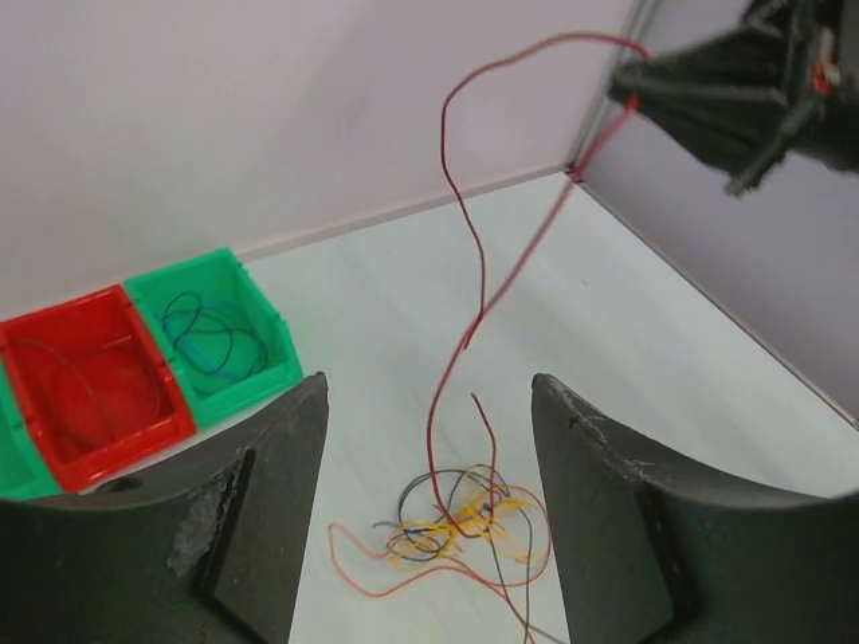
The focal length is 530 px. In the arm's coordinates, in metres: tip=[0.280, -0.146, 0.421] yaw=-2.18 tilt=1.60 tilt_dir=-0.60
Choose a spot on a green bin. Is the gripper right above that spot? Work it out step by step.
Green bin: pixel (248, 389)
Going straight down, the gripper lands: below the image
Error right in the image ≈ -0.140 m
Error up in the image ≈ 0.229 m
Image right, in the arm's axes = (cos(yaw), sin(yaw)) = (cos(-2.18), sin(-2.18)) = (-0.572, -0.820)
Image up, in the arm's axes = (-sin(yaw), cos(yaw)) = (0.820, -0.572)
Move = error right · image right + error up · image up = -0.140 · (-0.572, -0.820) + 0.229 · (0.820, -0.572) = (0.268, -0.016) m
New position = tip + move = (0.280, -0.146) + (0.268, -0.016) = (0.548, -0.162) m
Distance to move = √(0.268² + (-0.016)²) = 0.268 m
Lined up (within 0.02 m)? 0.268 ≥ 0.02, so no
